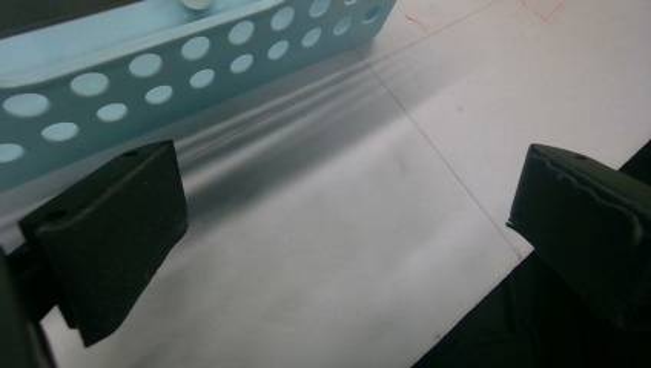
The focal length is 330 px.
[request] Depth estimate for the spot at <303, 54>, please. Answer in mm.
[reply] That's 136mm.
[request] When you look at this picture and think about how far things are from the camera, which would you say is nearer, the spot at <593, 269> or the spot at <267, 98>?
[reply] That's the spot at <593, 269>.
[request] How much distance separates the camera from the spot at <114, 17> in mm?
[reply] Depth: 137mm.
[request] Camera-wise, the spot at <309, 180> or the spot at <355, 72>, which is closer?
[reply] Should be the spot at <309, 180>.
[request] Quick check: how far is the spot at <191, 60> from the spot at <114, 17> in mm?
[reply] The distance is about 66mm.
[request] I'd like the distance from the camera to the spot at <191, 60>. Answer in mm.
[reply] The camera is 101mm from the spot at <191, 60>.
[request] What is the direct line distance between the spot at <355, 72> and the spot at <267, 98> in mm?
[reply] Just about 43mm.
